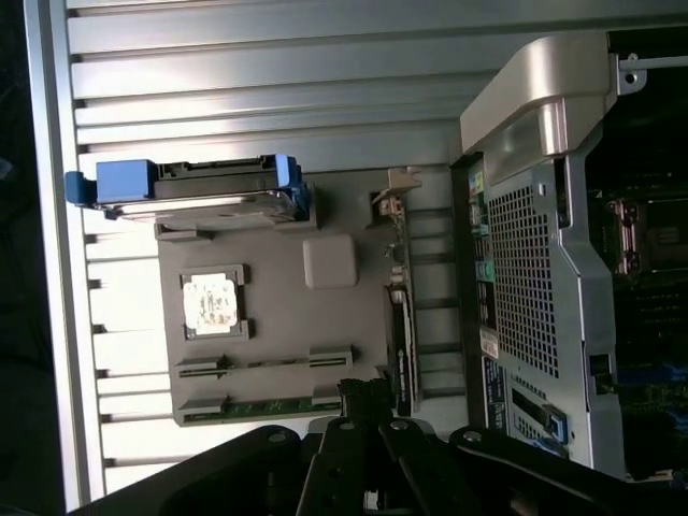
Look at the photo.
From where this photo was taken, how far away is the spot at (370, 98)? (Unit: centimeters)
approx. 37.3 cm
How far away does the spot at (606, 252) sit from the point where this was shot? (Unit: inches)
approx. 14.0 in
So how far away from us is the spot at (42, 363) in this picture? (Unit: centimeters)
approx. 116.0 cm
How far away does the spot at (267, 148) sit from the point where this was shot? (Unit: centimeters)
approx. 37.2 cm
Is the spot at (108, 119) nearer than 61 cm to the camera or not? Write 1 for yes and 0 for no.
1
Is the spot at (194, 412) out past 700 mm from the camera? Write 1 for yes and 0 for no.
0
